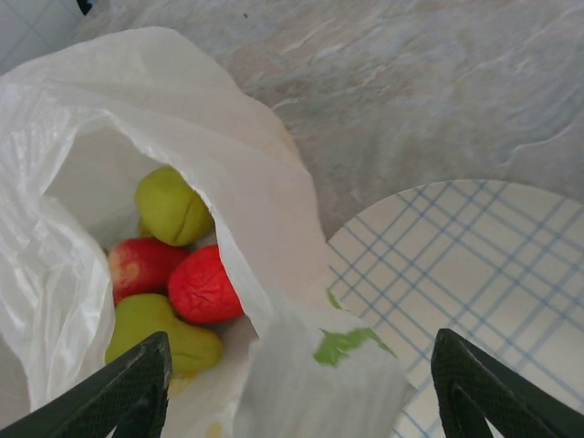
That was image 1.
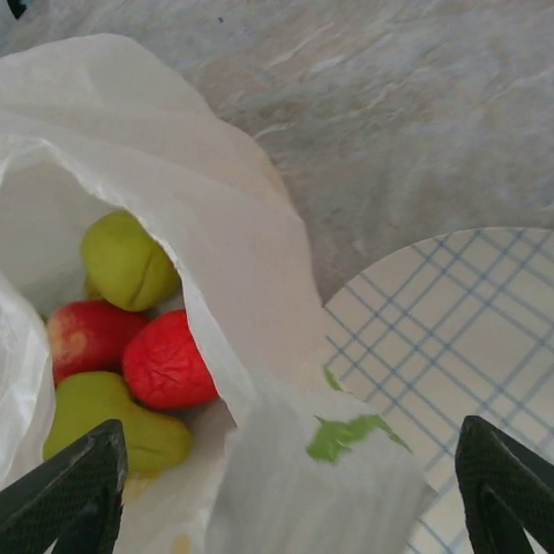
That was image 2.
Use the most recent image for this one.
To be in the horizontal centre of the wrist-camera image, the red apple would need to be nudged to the right.
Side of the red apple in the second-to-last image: left.
